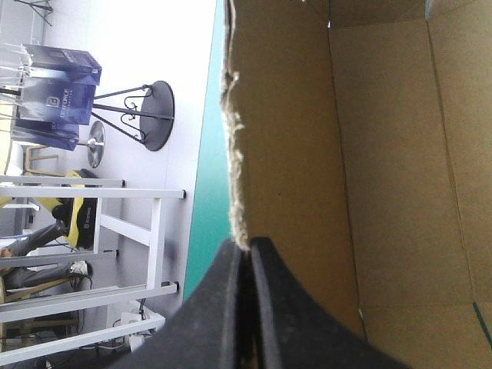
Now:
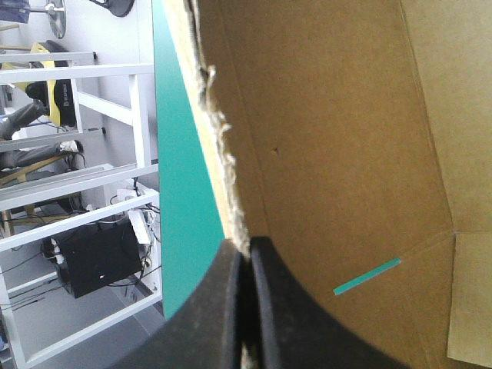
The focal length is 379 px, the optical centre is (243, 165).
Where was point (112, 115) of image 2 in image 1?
[130, 236]
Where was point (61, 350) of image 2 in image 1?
out of view
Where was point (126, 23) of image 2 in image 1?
[158, 156]
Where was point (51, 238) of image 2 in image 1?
[47, 361]
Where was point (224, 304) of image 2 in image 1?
on the gripper
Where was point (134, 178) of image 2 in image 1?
[142, 300]
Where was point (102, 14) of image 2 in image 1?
[138, 148]
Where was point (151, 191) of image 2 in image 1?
[156, 316]
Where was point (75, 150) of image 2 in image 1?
[85, 272]
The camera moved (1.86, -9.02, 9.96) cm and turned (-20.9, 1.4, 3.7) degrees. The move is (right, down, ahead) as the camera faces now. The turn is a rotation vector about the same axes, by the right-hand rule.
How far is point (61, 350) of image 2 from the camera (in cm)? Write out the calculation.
Match in image 1: out of view, so can't triangulate
Estimated depth: about 203.3 cm
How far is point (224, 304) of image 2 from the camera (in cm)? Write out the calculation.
Match in image 1: it moves with the camera, so can't triangulate
Estimated depth: about 8.0 cm
